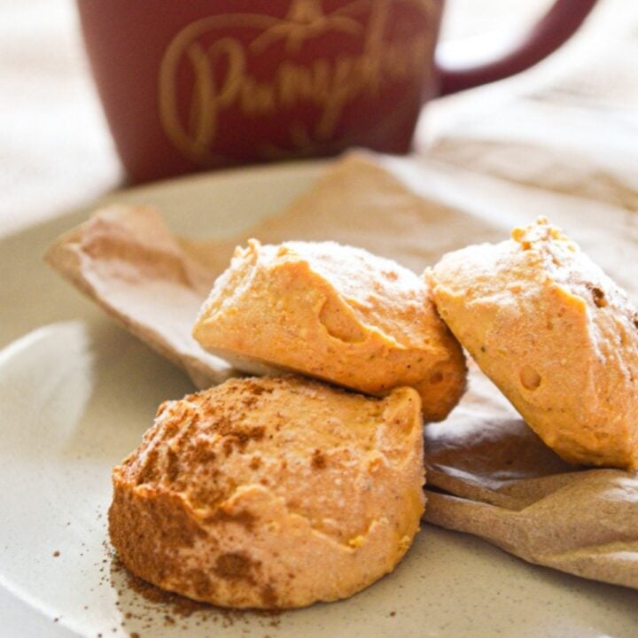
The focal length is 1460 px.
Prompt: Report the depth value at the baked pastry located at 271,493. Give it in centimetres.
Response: The baked pastry located at 271,493 sits about 20.6 cm away.

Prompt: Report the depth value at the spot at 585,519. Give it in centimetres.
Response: The spot at 585,519 sits about 21.4 cm away.

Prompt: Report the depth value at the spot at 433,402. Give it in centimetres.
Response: The spot at 433,402 sits about 23.4 cm away.

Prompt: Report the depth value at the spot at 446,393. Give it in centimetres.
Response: The spot at 446,393 sits about 23.3 cm away.

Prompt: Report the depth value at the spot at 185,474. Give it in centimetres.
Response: The spot at 185,474 sits about 21.2 cm away.

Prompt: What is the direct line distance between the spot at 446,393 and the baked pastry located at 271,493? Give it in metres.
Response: Estimated: 0.040 m.

